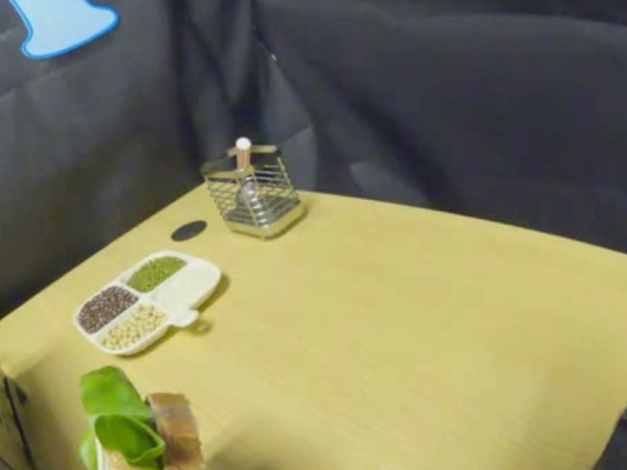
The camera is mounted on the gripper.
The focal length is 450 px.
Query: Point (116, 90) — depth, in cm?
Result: Point (116, 90) is at a depth of 65.4 centimetres.
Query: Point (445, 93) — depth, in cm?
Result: Point (445, 93) is at a depth of 73.0 centimetres.
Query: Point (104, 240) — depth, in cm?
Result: Point (104, 240) is at a depth of 68.2 centimetres.
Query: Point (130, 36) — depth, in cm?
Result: Point (130, 36) is at a depth of 65.2 centimetres.
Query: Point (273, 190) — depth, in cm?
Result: Point (273, 190) is at a depth of 52.3 centimetres.
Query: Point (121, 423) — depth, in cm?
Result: Point (121, 423) is at a depth of 12.9 centimetres.
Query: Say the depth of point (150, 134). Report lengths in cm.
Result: The camera depth at point (150, 134) is 71.4 centimetres.
